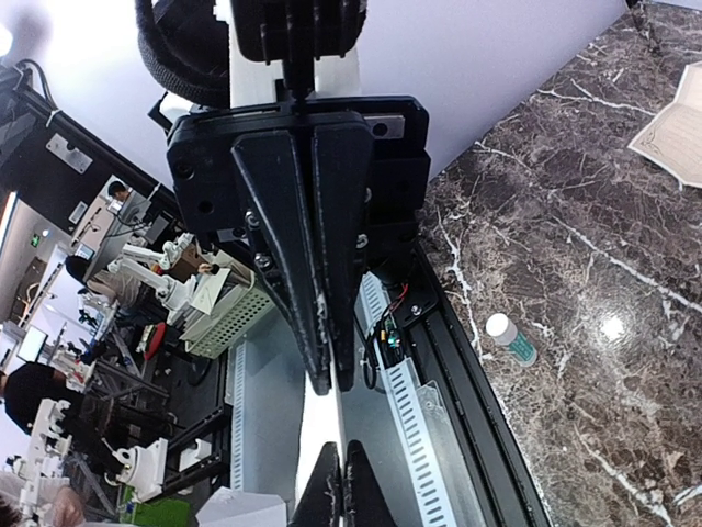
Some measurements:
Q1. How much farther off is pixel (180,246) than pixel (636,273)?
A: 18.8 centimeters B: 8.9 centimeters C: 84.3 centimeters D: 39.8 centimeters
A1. C

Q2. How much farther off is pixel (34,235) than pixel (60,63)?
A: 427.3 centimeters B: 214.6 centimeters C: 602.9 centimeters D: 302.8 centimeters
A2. A

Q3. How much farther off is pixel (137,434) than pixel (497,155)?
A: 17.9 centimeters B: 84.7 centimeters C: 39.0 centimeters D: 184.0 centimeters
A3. D

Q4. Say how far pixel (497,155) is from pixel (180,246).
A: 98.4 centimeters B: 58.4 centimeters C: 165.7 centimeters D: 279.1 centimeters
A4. A

